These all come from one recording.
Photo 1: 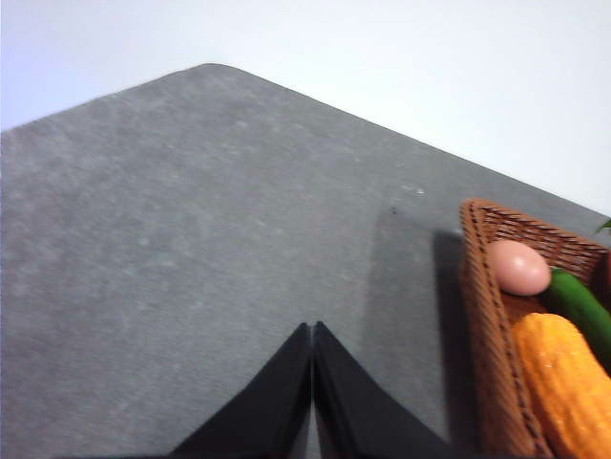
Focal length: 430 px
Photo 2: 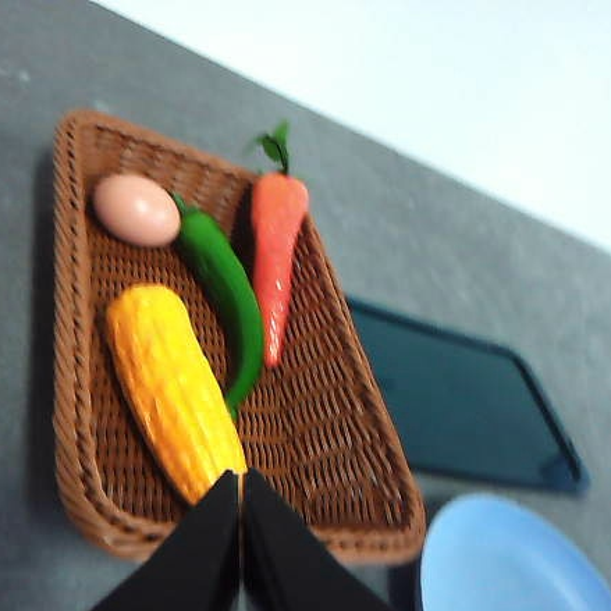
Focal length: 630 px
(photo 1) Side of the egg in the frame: right.
